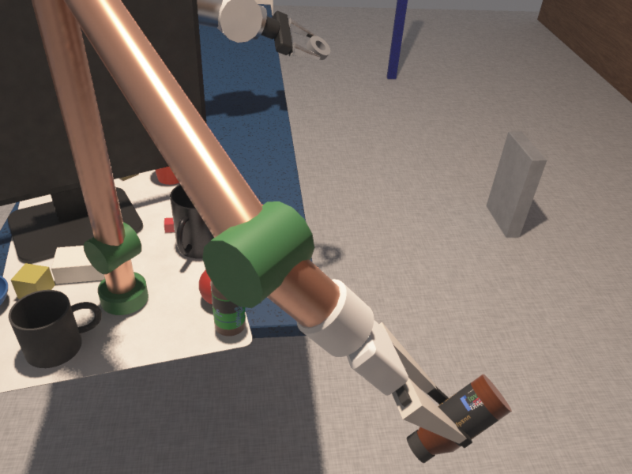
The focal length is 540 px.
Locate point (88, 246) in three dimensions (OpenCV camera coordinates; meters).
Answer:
(-0.334, 0.013, 0.790)

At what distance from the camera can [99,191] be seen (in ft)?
2.393

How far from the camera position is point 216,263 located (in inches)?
15.19

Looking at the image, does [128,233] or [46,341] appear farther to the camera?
[128,233]

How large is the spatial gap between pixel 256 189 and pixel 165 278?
32.2cm

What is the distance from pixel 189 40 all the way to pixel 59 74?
14.37 inches

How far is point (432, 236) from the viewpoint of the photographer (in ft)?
7.643

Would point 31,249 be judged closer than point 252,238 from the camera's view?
No

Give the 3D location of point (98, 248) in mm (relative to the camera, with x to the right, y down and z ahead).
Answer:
(-312, 16, 774)

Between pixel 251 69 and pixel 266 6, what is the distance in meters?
0.707

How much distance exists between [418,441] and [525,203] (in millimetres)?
1895

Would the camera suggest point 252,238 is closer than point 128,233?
Yes

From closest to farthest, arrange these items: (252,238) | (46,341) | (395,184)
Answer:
(252,238) < (46,341) < (395,184)

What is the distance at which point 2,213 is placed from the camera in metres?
2.298

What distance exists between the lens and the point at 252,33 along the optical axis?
1.285 m

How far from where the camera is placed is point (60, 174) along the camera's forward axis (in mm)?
960

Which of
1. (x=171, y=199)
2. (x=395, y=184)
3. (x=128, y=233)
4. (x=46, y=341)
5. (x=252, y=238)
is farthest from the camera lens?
(x=395, y=184)

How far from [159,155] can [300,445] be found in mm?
927

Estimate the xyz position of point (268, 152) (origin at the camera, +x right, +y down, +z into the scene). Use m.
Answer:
(-0.115, -0.204, 1.295)

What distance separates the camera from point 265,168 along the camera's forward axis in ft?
4.049

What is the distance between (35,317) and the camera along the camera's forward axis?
0.797 metres

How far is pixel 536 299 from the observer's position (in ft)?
6.737

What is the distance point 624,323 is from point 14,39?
81.06 inches
